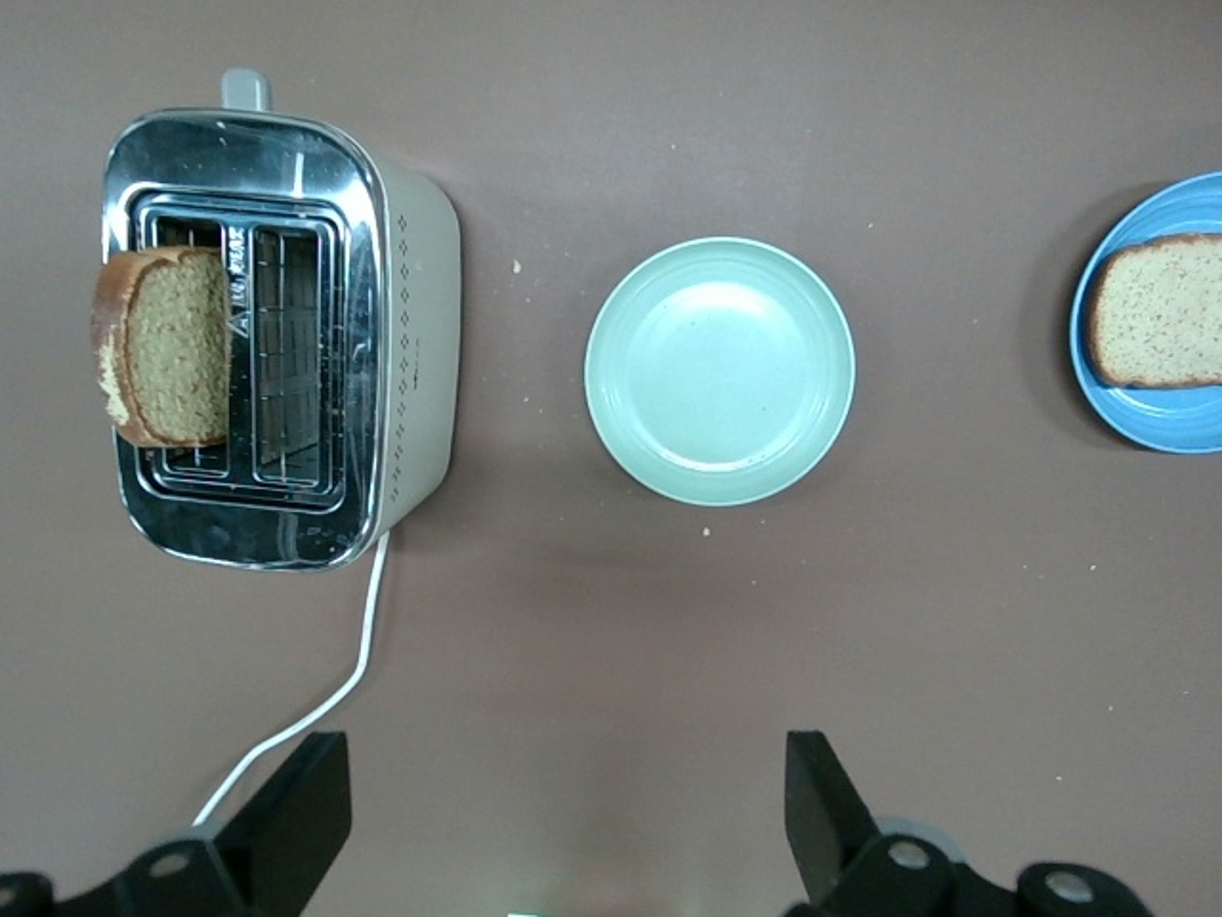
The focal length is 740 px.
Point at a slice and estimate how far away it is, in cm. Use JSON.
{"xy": [159, 297], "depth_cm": 36.8}
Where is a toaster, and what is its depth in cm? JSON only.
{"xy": [337, 239], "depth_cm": 38.4}
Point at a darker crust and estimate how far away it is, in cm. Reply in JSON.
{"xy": [121, 277], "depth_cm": 35.2}
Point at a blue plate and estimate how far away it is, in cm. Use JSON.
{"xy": [1159, 419], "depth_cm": 55.3}
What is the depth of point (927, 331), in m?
0.557
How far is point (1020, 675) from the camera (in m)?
0.614
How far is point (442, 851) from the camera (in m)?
0.673
